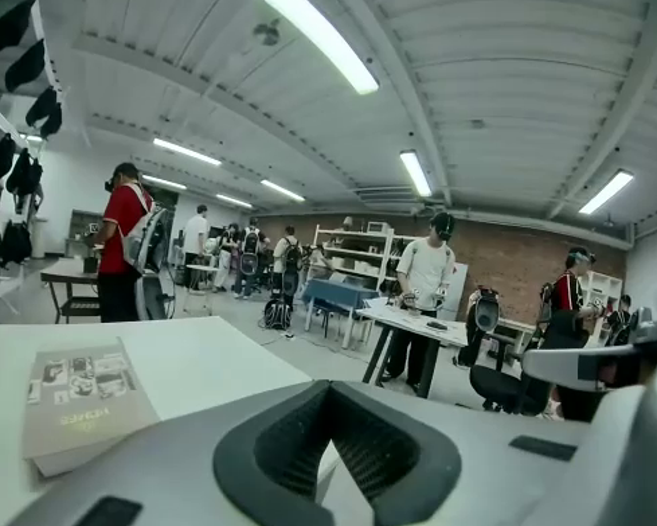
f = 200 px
**Question:** Depth estimate for the spot at (374,205), please. Use metres. Tell me briefly.
**Answer:** About 4.53 metres.

**Question:** What's the camera depth reading for the spot at (462,254)? Use metres. Tell me briefly.
**Answer:** I'd estimate 3.60 metres.

**Question:** From the viewpoint of this shot, is the spot at (276,349) under 5 metres away?
**Answer:** Yep

**Question:** Where along the depth axis is the spot at (341,201), counting from the camera? Use metres. Tell me briefly.
**Answer:** Roughly 5.21 metres.

**Question:** Using depth, how far is the spot at (374,205) from the spot at (341,201)? Use metres. Tell me briefly.
**Answer:** roughly 1.01 metres

**Question:** At what distance from the camera does the spot at (453,365) appear? Use metres. Tell me briefly.
**Answer:** Maybe 2.31 metres.

